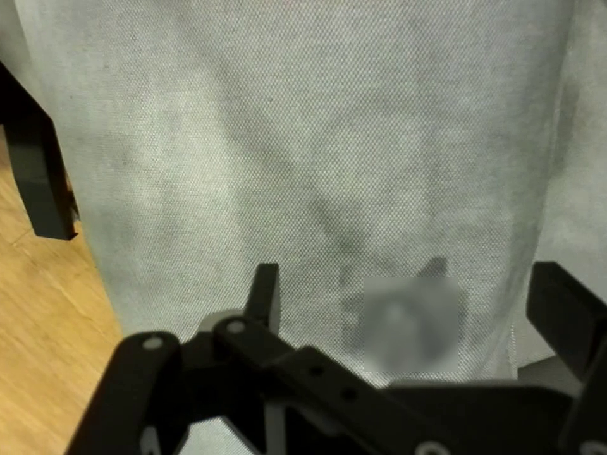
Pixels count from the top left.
distance camera the point at (14, 192)
No need to be exact.
Answer:
I'd estimate 44 in.
camera to the point at (18, 143) distance pls
No need to be exact.
Answer:
Maybe 35 in.
Work out how far the point at (391, 83) is from the camera's viewpoint. No need to be exact.
Answer:
Roughly 7 in.
